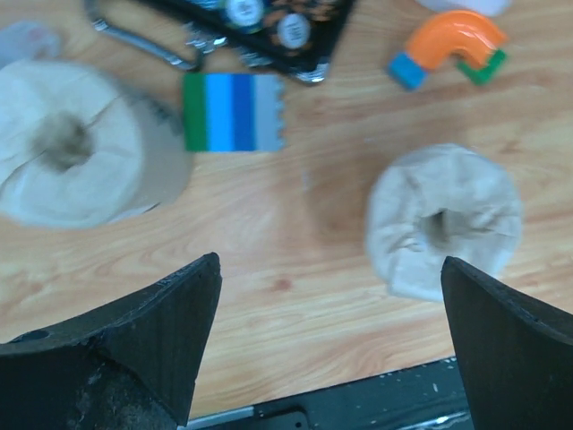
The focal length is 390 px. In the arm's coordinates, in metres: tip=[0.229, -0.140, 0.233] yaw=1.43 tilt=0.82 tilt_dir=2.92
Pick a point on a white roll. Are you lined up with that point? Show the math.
White roll: at (445, 210)
Spot straight below the gripper: (311, 218)
Offset right in the picture ≈ 0.092 m
Offset up in the picture ≈ 0.013 m
Picture right, in the arm's axes = (cos(yaw), sin(yaw)) = (cos(1.43), sin(1.43)) = (0.140, 0.990)
Picture up, in the arm's axes = (-sin(yaw), cos(yaw)) = (-0.990, 0.140)
Move = offset right × picture right + offset up × picture up = 0.092 × (0.140, 0.990) + 0.013 × (-0.990, 0.140) = (0.000, 0.093) m
Target = tip + move = (0.229, -0.140) + (0.000, 0.093) = (0.229, -0.047) m
Length of the move = √(0.000² + 0.093²) = 0.093 m
Lined up (within 0.02 m)? 0.093 ≥ 0.02, so no
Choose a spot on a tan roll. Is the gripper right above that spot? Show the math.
Tan roll: at (83, 159)
Spot straight below the gripper: (311, 218)
Offset right in the picture ≈ -0.155 m
Offset up in the picture ≈ 0.046 m
Picture right, in the arm's axes = (cos(yaw), sin(yaw)) = (cos(1.43), sin(1.43)) = (0.140, 0.990)
Picture up, in the arm's axes = (-sin(yaw), cos(yaw)) = (-0.990, 0.140)
Move = offset right × picture right + offset up × picture up = -0.155 × (0.140, 0.990) + 0.046 × (-0.990, 0.140) = (-0.067, -0.147) m
Target = tip + move = (0.229, -0.140) + (-0.067, -0.147) = (0.162, -0.287) m
Length of the move = √((-0.067)² + (-0.147)²) = 0.162 m
Lined up (within 0.02 m)? 0.162 ≥ 0.02, so no
